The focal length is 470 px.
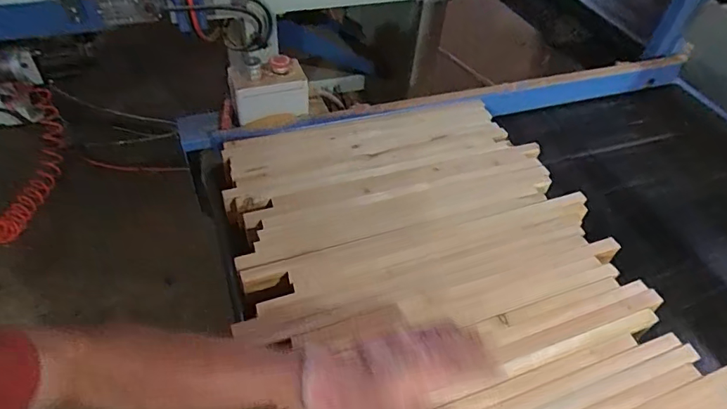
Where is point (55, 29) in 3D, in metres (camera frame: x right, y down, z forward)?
(-0.875, -0.497, 1.350)

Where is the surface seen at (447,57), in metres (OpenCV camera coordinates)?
(0.373, -0.650, 2.106)

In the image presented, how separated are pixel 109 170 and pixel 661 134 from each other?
2.049 meters

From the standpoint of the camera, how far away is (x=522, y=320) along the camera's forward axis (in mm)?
612

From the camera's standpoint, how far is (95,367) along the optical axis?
1.306 ft

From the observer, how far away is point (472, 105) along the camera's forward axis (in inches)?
36.33

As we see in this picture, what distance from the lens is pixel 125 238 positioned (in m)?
1.987

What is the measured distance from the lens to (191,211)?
1983mm

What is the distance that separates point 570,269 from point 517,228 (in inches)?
3.77

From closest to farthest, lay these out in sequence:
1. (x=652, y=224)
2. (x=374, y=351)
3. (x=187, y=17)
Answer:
(x=374, y=351)
(x=652, y=224)
(x=187, y=17)

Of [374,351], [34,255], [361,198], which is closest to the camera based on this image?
[374,351]

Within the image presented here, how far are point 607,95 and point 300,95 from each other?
69.2 cm

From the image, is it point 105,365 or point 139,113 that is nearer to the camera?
point 105,365

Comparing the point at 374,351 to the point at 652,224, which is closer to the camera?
the point at 374,351

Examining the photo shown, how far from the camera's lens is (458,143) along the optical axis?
0.837m

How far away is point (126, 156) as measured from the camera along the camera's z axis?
2.123m

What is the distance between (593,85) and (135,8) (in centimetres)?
121.7

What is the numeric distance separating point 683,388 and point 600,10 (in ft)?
6.223

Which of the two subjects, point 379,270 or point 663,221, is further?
point 663,221

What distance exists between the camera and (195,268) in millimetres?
1889

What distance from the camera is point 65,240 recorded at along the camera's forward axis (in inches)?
76.63

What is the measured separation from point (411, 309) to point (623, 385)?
0.263 metres

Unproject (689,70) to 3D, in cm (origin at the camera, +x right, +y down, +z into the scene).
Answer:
(75.3, -30.9, 109.7)
